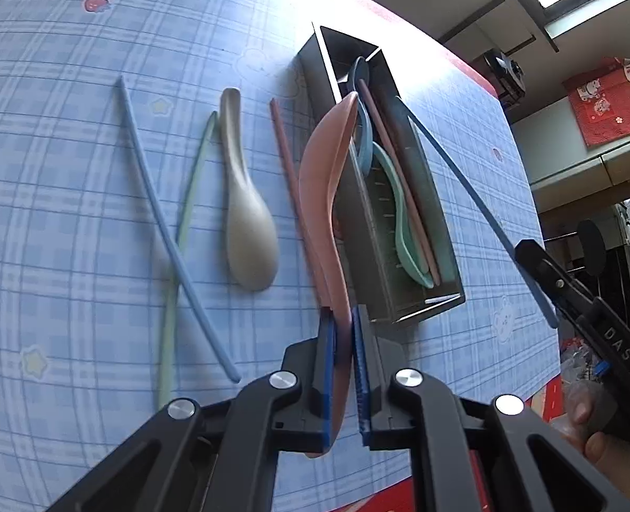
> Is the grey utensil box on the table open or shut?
Open
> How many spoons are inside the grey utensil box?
Two
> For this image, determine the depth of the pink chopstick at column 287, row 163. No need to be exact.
247 millimeters
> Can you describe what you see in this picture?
A gripper holds a pink spoon over a table with a blue checked cloth, where chopsticks and another spoon lie beside a grey box of utensils, while a second gripper holds a blue chopstick on the right.
